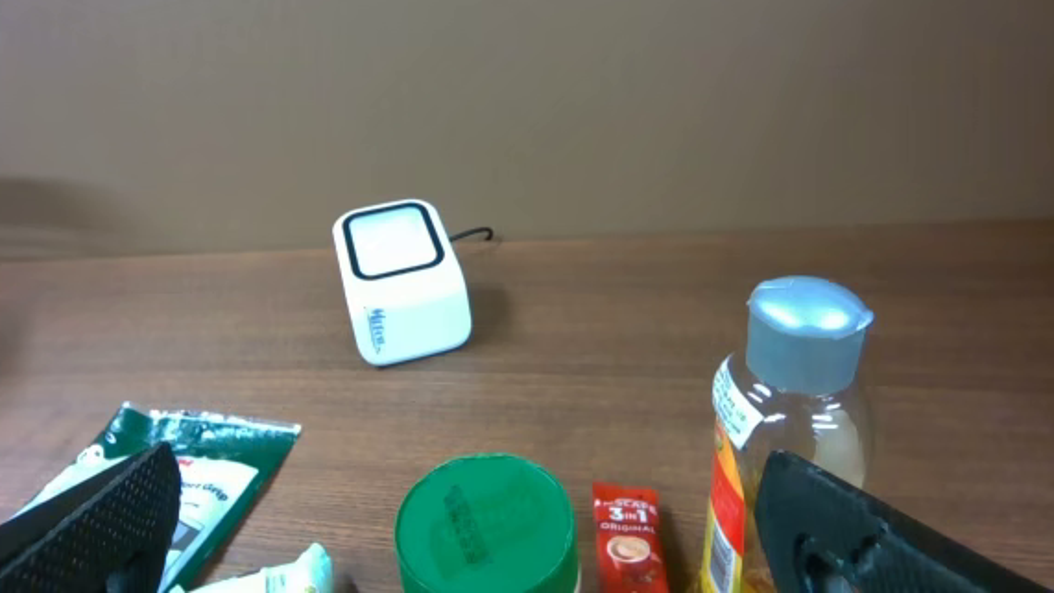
width check, the white scanner vs 5 inches: is it wider No
How far is the white scanner from where the picture was taken in inches? Leave out the unit. 18.0
Between the pale green packet at x=229, y=447 and the barcode at x=722, y=553, which is at greater depth? pale green packet
